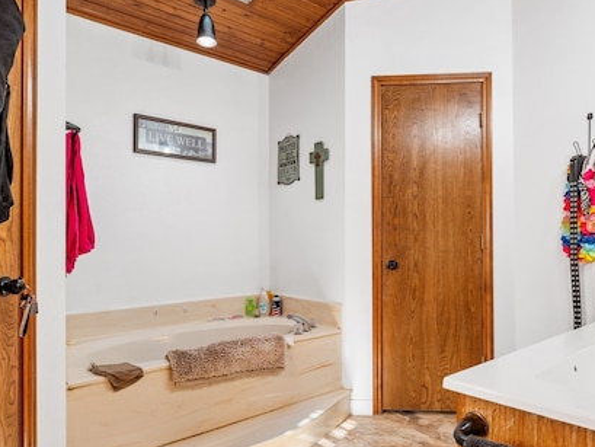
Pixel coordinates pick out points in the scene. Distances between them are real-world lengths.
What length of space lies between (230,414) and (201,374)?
299 millimetres

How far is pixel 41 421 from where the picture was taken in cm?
161

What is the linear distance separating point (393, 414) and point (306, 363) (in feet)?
2.08

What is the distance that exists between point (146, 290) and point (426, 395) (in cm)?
200

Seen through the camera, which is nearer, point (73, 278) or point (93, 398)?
point (93, 398)

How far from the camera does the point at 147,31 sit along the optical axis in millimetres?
3204

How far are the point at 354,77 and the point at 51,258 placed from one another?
6.42ft

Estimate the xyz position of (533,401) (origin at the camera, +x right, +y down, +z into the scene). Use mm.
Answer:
(372, 280, 643)

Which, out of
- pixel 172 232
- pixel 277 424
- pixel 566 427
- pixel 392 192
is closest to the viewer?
pixel 566 427

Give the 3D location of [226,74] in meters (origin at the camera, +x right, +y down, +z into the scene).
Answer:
(-0.55, -1.17, 3.61)

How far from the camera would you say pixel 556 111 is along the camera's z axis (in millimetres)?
2225

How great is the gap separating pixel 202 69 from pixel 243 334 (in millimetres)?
2031

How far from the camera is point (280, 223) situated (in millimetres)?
3505

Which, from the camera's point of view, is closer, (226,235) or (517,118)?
(517,118)

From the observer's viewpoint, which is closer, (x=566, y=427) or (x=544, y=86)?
(x=566, y=427)

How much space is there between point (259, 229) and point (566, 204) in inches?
91.0

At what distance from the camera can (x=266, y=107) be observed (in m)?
3.77

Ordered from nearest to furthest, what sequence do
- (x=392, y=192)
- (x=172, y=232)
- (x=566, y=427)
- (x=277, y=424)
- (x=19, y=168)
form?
(x=566, y=427) < (x=19, y=168) < (x=277, y=424) < (x=392, y=192) < (x=172, y=232)

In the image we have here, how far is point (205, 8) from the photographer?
2.89 metres

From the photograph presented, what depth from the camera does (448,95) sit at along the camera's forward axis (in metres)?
2.63

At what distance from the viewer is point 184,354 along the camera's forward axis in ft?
7.06

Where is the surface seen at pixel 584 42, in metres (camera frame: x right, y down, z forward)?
(1.44, -0.90, 2.12)

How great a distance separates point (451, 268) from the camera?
101 inches
